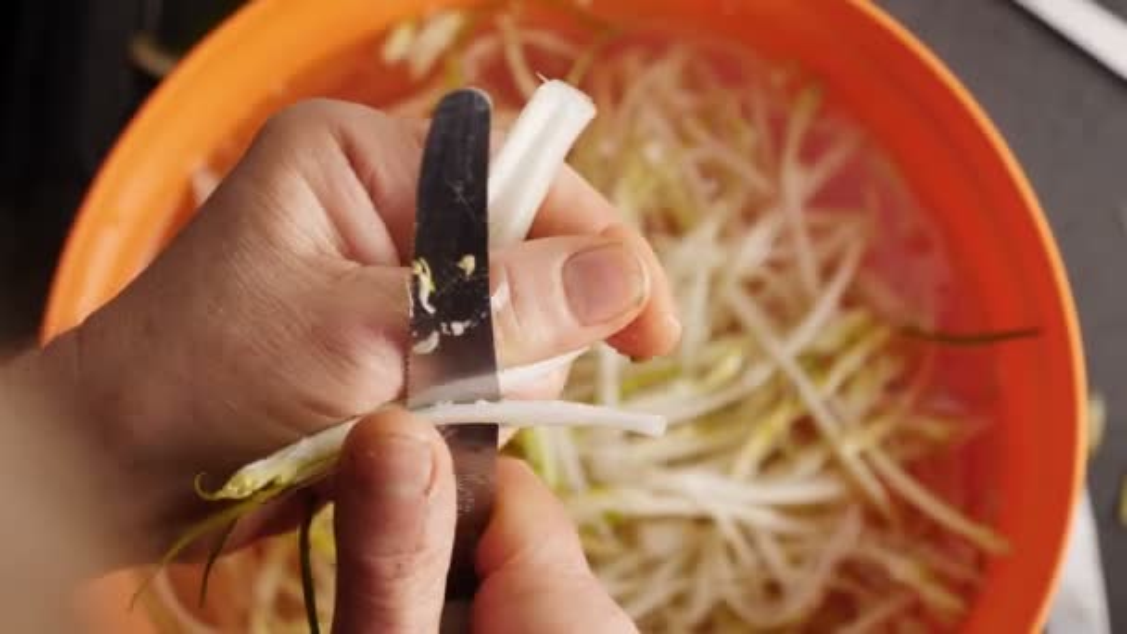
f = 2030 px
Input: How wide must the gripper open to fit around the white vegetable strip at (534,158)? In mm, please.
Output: To grasp the white vegetable strip at (534,158), the gripper must open about 13 mm.
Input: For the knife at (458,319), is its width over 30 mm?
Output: Nope
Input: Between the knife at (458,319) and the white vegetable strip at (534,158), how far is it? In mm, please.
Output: Going straight from the white vegetable strip at (534,158) to the knife at (458,319) covers 69 mm.
